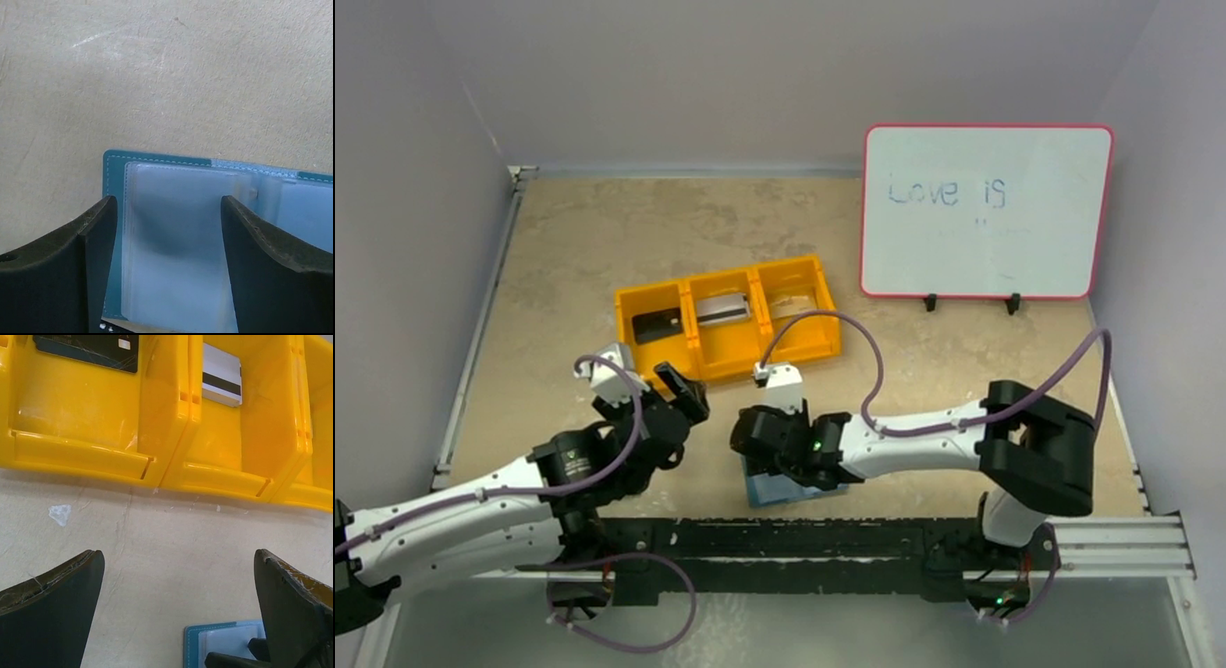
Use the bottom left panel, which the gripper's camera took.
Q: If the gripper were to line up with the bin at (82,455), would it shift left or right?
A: Left.
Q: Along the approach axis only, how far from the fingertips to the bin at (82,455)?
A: 3.4 inches.
